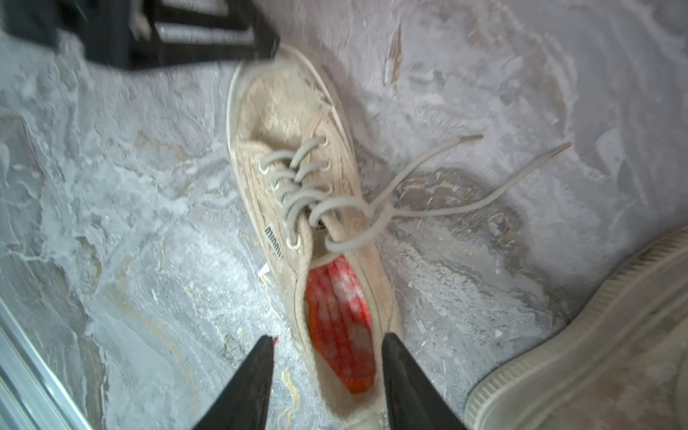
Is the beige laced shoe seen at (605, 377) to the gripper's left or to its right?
right
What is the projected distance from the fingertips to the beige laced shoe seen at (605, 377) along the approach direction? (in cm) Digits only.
2.7
